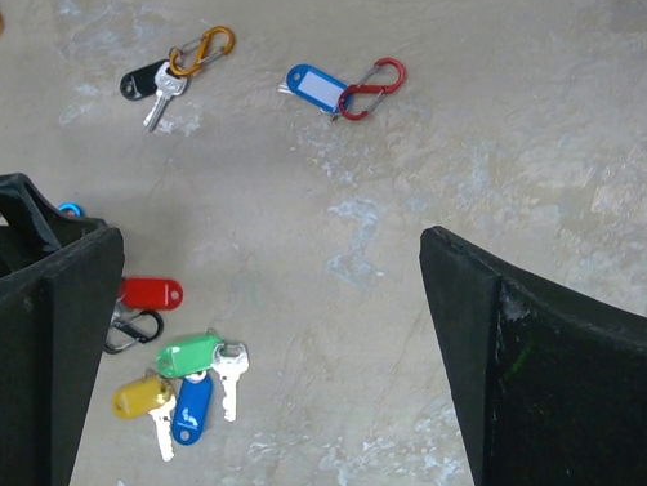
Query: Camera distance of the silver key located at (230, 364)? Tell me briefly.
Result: Roughly 13.6 inches from the viewpoint.
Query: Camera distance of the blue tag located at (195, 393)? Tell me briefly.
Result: Roughly 13.6 inches from the viewpoint.
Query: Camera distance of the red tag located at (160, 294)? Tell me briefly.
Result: Roughly 14.2 inches from the viewpoint.
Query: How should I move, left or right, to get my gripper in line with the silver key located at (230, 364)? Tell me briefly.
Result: For the silver key located at (230, 364), it's left.
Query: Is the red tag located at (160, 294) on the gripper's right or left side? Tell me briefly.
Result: The answer is left.
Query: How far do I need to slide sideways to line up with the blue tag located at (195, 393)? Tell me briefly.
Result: I'd say 2.1 inches left.
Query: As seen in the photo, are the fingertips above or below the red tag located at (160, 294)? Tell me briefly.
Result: In the photo, the fingertips are above the red tag located at (160, 294).
